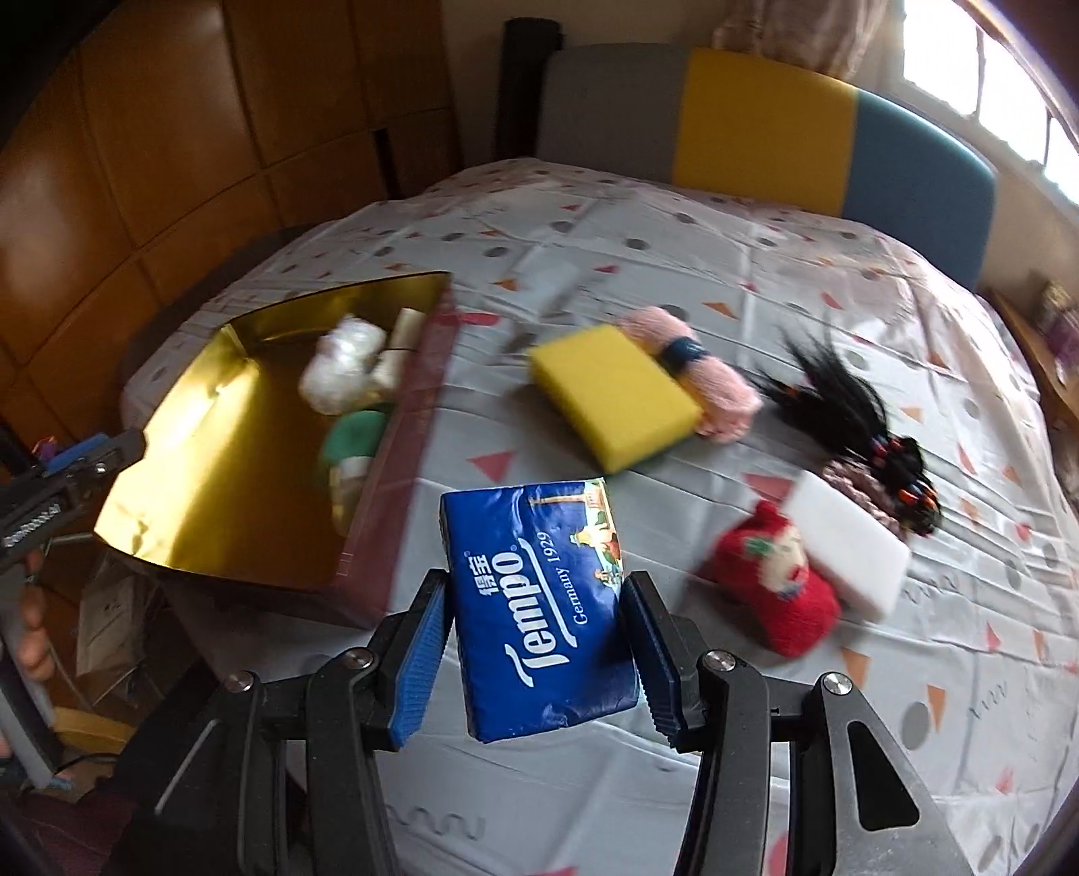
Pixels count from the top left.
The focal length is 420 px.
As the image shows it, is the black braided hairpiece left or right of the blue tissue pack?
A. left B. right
B
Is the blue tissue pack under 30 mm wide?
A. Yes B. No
B
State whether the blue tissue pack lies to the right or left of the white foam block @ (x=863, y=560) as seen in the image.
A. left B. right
A
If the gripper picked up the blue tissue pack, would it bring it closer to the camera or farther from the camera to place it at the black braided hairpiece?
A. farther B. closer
A
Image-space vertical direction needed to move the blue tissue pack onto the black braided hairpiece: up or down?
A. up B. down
A
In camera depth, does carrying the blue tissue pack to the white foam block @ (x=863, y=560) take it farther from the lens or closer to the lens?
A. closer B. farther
B
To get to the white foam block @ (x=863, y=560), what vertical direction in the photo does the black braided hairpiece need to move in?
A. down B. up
A
